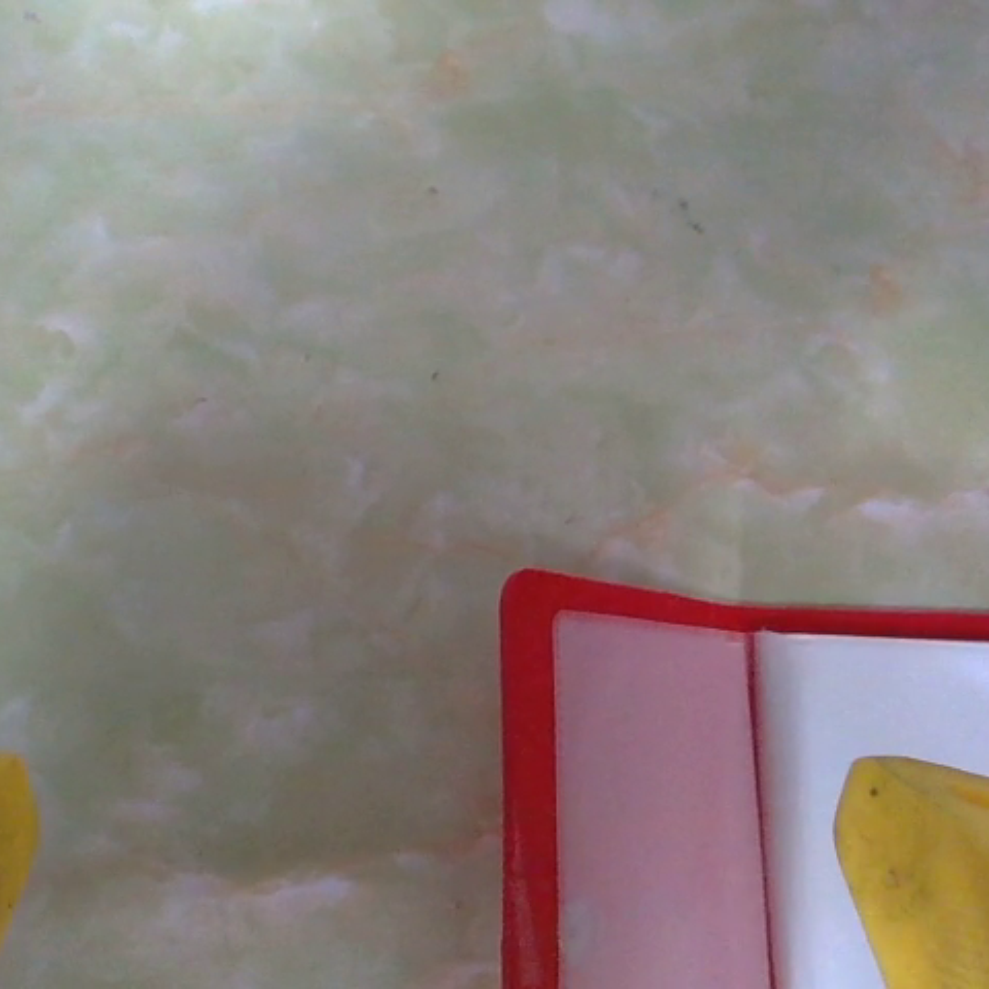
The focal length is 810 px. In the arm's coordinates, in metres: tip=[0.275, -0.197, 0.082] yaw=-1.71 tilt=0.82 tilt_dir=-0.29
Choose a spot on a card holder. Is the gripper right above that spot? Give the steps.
Card holder: at (652, 804)
Spot straight below the gripper: (381, 744)
Error right in the picture ≈ 0.051 m
Error up in the picture ≈ -0.010 m
Picture right, in the arm's axes = (cos(yaw), sin(yaw)) = (cos(-1.71), sin(-1.71)) = (-0.139, -0.990)
Picture up, in the arm's axes = (-sin(yaw), cos(yaw)) = (0.990, -0.139)
Move = error right × picture right + error up × picture up = 0.051 × (-0.139, -0.990) + (-0.010) × (0.990, -0.139) = (-0.017, -0.049) m
Goal = tip + move = (0.275, -0.197) + (-0.017, -0.049) = (0.258, -0.246) m
Length of the move = √((-0.017)² + (-0.049)²) = 0.052 m
Lined up (within 0.02 m)? 0.052 ≥ 0.02, so no
